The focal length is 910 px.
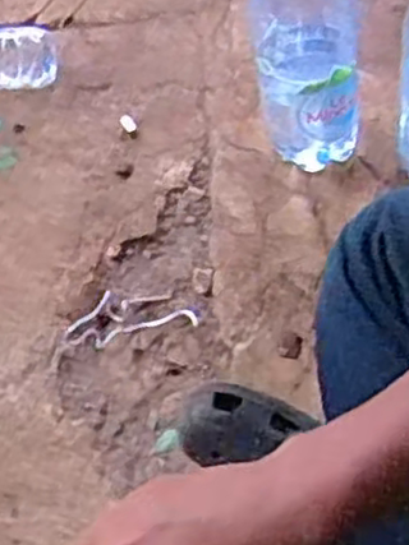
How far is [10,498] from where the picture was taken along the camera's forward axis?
72.2 cm

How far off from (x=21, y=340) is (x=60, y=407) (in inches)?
2.94

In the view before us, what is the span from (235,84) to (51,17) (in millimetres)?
252

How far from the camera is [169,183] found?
88.9 centimetres

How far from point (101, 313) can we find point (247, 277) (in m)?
0.132

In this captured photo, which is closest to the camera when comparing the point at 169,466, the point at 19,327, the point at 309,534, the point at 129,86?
the point at 309,534

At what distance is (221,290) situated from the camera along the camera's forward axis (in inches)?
31.97

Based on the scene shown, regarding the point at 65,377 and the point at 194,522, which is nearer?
the point at 194,522

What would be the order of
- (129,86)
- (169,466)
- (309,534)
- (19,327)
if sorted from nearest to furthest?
(309,534) < (169,466) < (19,327) < (129,86)

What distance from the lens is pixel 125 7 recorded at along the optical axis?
3.414ft

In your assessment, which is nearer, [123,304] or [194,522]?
[194,522]

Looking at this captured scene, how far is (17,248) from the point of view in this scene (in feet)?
2.811

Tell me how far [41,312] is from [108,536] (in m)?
0.386

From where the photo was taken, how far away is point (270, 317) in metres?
0.780

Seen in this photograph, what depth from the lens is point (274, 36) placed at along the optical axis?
0.787 m

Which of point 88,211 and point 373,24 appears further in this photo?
point 373,24

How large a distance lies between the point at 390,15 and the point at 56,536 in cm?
64.8

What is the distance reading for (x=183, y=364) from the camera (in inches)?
30.84

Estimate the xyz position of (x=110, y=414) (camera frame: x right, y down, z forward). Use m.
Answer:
(-0.076, 0.115, 0.763)

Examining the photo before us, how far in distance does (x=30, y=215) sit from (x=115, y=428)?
23.7 cm

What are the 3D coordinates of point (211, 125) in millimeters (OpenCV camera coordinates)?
(7, -150, 920)

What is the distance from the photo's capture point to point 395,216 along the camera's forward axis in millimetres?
524

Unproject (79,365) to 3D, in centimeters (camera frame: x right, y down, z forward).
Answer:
(-10.5, 7.8, 78.7)
